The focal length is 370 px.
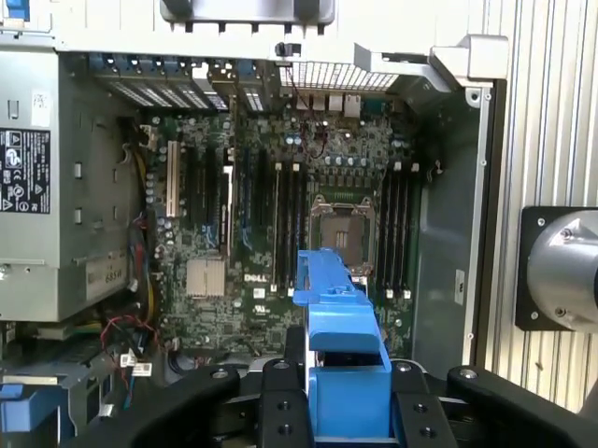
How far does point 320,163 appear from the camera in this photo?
43.4 cm

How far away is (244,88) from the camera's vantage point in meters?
0.34

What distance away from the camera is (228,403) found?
103 mm

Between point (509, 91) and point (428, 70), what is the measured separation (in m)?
0.23

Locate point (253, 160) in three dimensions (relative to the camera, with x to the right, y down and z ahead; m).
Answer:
(-0.052, -0.081, 0.433)

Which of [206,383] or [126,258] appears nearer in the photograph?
[206,383]

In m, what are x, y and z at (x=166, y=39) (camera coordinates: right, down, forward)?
(-0.098, -0.142, 0.274)

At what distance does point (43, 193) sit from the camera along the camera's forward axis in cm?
28.6

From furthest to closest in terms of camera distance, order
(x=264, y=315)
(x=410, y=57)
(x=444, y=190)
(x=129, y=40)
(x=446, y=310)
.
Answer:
(x=264, y=315) → (x=444, y=190) → (x=446, y=310) → (x=410, y=57) → (x=129, y=40)

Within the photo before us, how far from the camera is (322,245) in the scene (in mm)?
440

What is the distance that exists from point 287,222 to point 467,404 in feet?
1.12

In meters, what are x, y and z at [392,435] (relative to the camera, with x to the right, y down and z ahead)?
(0.025, 0.055, 0.097)

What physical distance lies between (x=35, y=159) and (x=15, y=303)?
0.12m

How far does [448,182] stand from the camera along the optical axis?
37.7cm

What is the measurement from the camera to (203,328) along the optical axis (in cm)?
45.0

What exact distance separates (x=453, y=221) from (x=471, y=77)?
0.14 meters

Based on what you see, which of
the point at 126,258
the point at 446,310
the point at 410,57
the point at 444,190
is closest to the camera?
the point at 410,57

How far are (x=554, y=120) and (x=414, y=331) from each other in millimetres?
319

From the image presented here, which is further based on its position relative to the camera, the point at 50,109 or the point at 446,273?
the point at 446,273

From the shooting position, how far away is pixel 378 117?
43.4 centimetres

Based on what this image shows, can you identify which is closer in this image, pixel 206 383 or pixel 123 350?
pixel 206 383

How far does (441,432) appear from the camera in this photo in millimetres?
82

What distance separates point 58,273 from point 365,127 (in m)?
0.34
